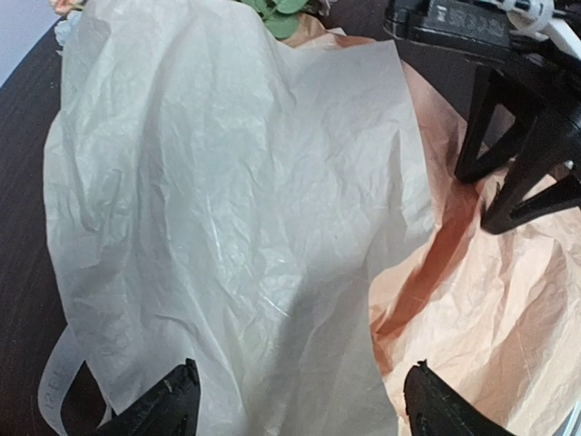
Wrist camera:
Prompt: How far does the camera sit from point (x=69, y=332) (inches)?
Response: 6.6 in

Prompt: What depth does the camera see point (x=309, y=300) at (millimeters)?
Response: 166 mm

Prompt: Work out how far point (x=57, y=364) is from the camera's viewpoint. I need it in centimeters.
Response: 16.1 cm

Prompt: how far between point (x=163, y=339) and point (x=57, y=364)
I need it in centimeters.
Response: 10.4 cm

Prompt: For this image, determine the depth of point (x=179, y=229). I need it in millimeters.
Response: 177 mm

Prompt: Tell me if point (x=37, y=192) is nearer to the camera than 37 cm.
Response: Yes

